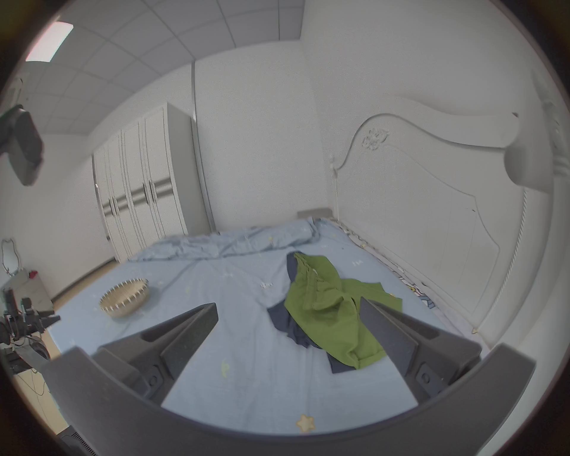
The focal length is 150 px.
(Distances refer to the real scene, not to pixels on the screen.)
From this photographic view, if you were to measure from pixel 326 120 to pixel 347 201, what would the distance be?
2.722ft

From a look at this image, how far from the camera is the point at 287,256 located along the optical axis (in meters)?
0.80

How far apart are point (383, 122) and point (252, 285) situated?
2.837 feet

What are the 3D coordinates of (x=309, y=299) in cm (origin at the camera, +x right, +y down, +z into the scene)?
(6.6, 18.6, 37.9)

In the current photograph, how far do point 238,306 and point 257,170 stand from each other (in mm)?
1657

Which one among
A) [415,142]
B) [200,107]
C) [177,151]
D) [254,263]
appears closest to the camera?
[415,142]

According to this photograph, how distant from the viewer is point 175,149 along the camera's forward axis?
1.32 m

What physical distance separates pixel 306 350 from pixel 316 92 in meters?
2.07

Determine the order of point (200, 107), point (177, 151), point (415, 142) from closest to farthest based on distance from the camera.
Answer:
1. point (415, 142)
2. point (177, 151)
3. point (200, 107)

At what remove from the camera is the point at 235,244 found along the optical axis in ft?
3.20

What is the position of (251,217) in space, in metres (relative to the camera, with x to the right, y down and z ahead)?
(-0.430, -0.148, 1.970)

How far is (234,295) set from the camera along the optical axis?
1.819 ft

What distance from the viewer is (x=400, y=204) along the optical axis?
50.5cm

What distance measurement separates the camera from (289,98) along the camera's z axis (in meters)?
1.55

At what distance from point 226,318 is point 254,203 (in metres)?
1.61

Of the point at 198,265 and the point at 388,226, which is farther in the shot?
the point at 198,265

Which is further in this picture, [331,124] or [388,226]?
[331,124]

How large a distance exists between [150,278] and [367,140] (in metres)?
1.42

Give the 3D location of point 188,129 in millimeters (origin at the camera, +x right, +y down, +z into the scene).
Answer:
(-1197, -1240, 1526)

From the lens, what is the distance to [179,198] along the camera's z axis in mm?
1399

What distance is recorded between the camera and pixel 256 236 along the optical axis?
1031mm

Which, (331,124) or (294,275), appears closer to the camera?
(294,275)

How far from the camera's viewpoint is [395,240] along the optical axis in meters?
0.57
